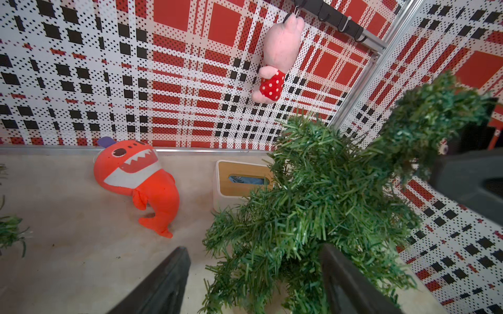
In a mirror-image copy of this photo, is the tree seen at [331, 201] to the right or left of the orange shark plush seen at [130, 172]? Answer: left
Assuming the lens faces north, is the tree seen at [331, 201] east or west of the orange shark plush seen at [130, 172]? Answer: east
Would the orange shark plush seen at [130, 172] need a longer hook than the tree seen at [331, 201] to pull it in to the camera? Answer: yes
